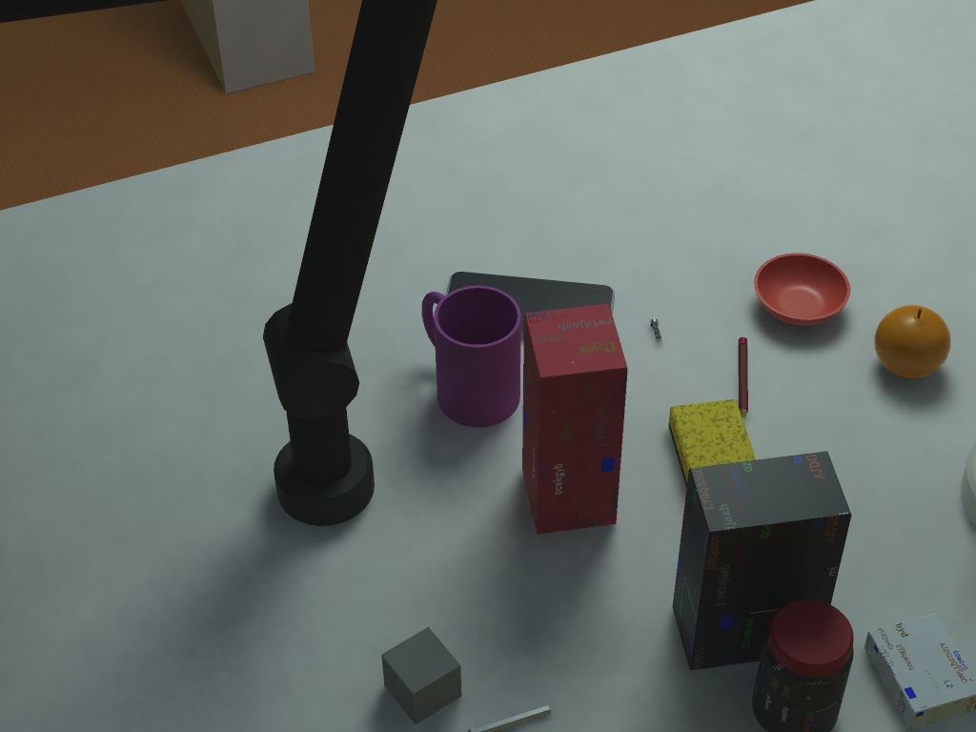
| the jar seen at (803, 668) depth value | 4.0 feet. |
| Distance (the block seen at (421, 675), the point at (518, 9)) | 6.9 feet. |
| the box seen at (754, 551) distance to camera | 4.1 feet. |
